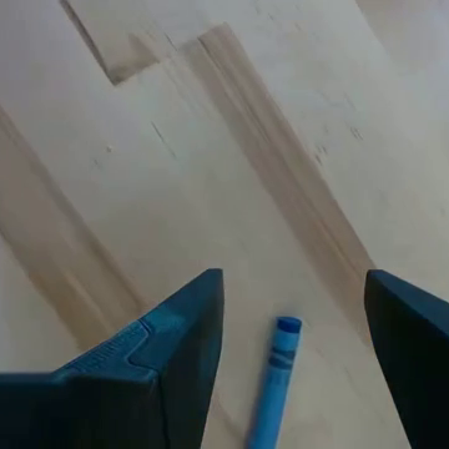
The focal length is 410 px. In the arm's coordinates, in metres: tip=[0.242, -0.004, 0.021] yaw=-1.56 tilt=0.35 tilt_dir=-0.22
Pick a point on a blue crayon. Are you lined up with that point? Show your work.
Blue crayon: at (266, 423)
Going straight down, the gripper lands at: (289, 274)
Error right in the image ≈ -0.009 m
Error up in the image ≈ -0.051 m
Image right, in the arm's axes = (cos(yaw), sin(yaw)) = (cos(-1.56), sin(-1.56)) = (0.011, -1.000)
Image up, in the arm's axes = (-sin(yaw), cos(yaw)) = (1.000, 0.011)
Move = error right * image right + error up * image up = -0.009 * (0.011, -1.000) + (-0.051) * (1.000, 0.011) = (-0.051, 0.008) m
Target = tip + move = (0.242, -0.004) + (-0.051, 0.008) = (0.191, 0.004) m
Distance to move = sqrt((-0.051)^2 + 0.008^2) = 0.052 m
Lined up (within 0.02 m)? 0.052 >= 0.02, so no
